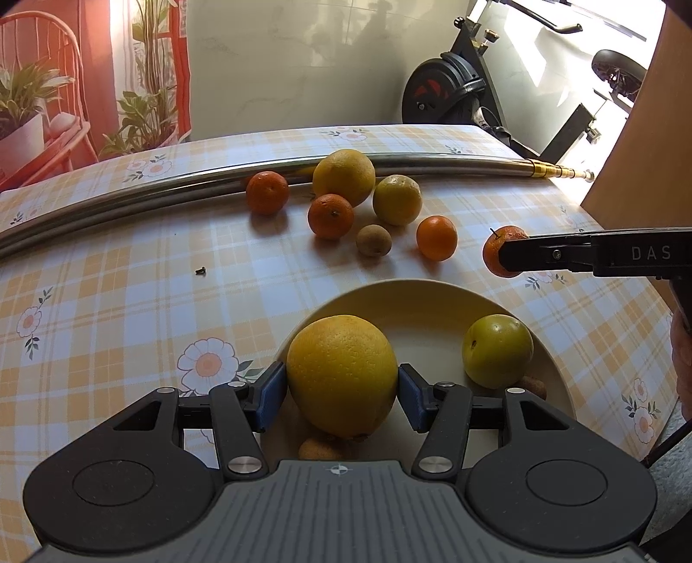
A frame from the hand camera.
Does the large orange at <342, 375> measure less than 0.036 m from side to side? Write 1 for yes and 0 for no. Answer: 0
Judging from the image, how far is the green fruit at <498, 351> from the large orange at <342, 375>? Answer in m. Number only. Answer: 0.102
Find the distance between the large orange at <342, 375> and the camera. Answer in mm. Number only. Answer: 126
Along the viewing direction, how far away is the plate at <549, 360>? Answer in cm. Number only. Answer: 18.7
